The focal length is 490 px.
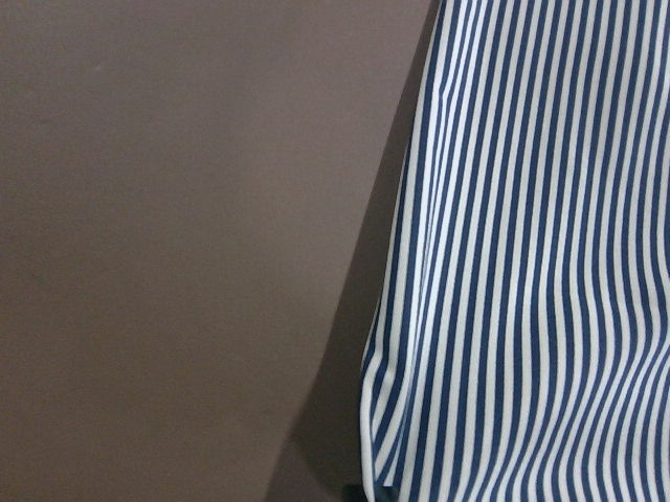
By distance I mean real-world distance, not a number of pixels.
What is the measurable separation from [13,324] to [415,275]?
16.4 cm

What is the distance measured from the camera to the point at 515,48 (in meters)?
0.220

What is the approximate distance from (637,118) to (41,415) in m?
0.282

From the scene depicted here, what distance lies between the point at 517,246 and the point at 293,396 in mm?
113

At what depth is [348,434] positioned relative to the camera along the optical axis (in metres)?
0.196

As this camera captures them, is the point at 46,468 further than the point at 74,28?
No

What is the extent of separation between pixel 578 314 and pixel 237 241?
146mm

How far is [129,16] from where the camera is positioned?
0.705 ft

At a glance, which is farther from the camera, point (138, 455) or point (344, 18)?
point (344, 18)

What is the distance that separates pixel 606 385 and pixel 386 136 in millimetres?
138

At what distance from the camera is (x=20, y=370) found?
0.194 m

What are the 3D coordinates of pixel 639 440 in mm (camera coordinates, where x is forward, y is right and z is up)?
(201, 126, -78)

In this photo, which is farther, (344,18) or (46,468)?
(344,18)

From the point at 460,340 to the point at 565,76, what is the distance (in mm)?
128

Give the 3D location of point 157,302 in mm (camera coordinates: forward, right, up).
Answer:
(199, -73, -20)

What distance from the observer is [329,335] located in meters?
0.201

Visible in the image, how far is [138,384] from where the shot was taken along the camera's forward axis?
0.640ft

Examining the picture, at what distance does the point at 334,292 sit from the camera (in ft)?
0.666

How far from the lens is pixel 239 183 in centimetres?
20.7

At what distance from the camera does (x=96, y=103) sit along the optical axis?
0.686ft

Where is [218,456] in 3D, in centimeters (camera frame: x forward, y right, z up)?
(19.3, -4.6, -8.0)
